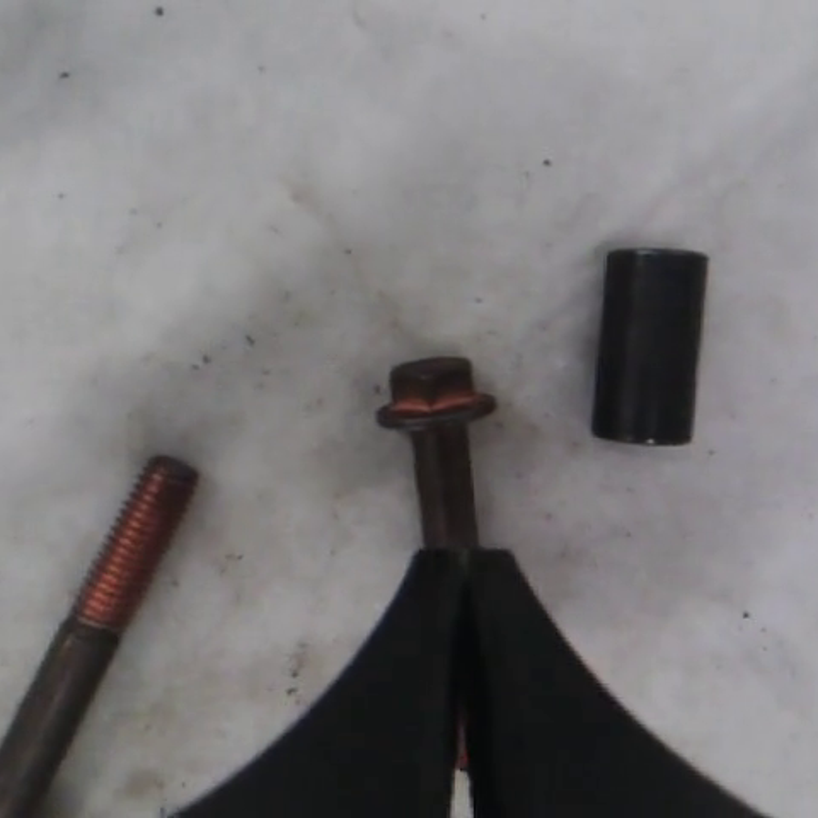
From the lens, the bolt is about 14 centimeters away.
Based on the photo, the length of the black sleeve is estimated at 3 centimeters.
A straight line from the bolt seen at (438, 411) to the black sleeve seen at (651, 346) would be 4 centimeters long.
